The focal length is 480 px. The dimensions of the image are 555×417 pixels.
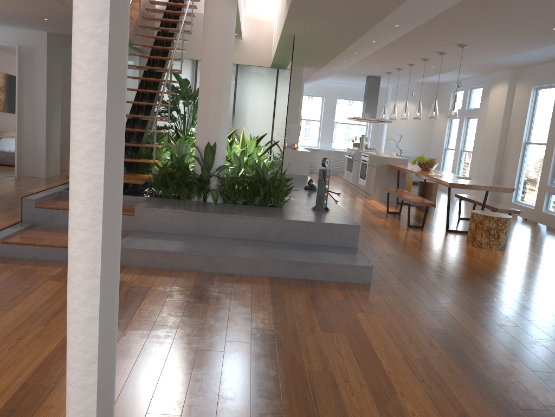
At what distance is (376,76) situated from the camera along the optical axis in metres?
10.9

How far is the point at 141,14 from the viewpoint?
7724 mm

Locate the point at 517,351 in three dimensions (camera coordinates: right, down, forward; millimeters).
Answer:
(1469, 873, 2937)

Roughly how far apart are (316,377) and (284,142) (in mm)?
3721

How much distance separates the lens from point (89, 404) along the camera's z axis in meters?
1.04

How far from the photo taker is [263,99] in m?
9.15

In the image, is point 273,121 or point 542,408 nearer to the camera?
point 542,408

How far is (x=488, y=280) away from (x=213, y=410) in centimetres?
325

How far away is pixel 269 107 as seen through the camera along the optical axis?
30.1 ft

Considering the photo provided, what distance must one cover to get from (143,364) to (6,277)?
1606 mm

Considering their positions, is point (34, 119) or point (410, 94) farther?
point (410, 94)

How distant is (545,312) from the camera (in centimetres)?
370

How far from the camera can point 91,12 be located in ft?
2.96

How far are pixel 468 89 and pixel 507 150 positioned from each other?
8.41 ft

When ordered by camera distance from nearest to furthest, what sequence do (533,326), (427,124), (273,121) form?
(533,326), (273,121), (427,124)

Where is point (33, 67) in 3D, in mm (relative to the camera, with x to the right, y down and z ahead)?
(-3934, -2271, 7761)

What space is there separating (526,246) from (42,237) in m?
5.54

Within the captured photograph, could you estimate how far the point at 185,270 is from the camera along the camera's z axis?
3.89m

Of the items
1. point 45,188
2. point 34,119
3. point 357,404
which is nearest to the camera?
point 357,404

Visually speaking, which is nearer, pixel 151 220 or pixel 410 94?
pixel 151 220

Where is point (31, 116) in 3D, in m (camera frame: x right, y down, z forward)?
(-4.04, -1.51, 7.89)

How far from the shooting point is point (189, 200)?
4.99 metres

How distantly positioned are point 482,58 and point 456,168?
4541mm
